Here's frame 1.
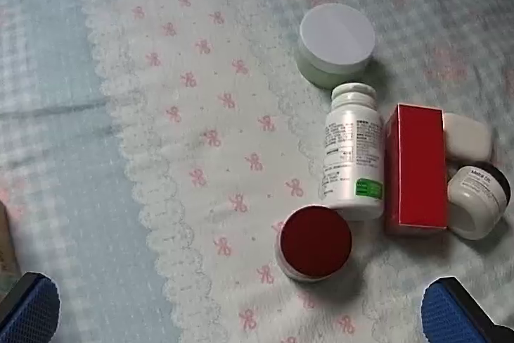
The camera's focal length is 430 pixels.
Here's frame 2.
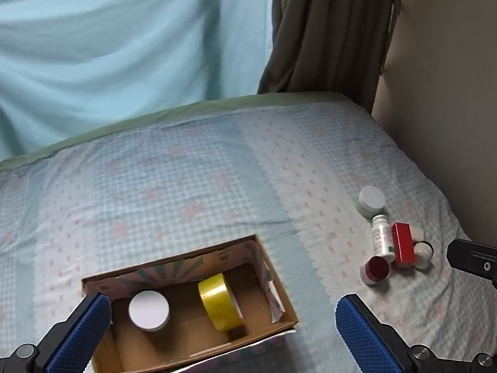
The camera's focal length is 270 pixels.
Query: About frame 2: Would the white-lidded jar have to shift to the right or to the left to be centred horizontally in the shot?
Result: right
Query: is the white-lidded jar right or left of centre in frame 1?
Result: right
